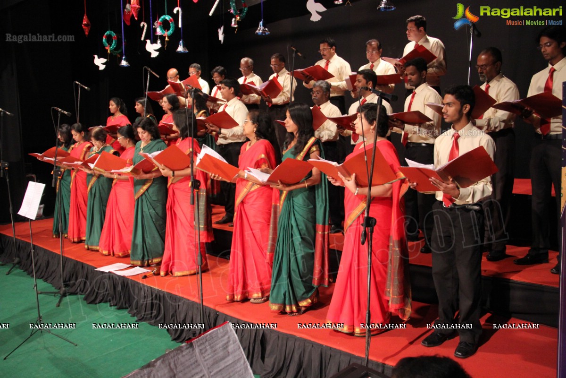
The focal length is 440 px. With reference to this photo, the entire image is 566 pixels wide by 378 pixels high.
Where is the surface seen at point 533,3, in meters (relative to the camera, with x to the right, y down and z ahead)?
(2.60, -1.92, 4.61)

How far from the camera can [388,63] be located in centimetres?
475

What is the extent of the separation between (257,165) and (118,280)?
1.85m

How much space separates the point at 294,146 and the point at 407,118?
80 centimetres

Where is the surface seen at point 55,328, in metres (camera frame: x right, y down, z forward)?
(-1.89, 1.15, 3.69)

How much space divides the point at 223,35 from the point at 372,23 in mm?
2527

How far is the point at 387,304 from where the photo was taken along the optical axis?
276cm

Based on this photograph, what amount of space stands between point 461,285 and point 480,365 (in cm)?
42

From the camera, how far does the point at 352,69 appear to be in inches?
244

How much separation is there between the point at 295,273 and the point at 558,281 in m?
1.67

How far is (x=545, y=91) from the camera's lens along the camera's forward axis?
2.88m

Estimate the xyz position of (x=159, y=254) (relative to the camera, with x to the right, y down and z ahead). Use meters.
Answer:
(-1.22, 0.65, 4.40)

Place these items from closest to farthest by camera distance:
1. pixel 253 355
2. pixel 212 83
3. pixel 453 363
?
1. pixel 453 363
2. pixel 253 355
3. pixel 212 83

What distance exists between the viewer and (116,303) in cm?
414

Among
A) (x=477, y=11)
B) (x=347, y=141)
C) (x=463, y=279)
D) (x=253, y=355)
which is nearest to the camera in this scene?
(x=463, y=279)

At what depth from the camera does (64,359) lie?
3.16 meters

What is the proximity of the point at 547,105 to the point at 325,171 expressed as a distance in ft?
4.76

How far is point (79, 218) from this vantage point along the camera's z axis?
5.78 metres

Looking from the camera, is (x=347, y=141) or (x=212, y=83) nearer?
(x=347, y=141)

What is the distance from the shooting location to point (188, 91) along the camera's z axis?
2.98 meters

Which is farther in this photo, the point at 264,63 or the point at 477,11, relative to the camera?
the point at 264,63

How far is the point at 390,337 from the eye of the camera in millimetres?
2709

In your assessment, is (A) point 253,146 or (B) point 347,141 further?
(B) point 347,141
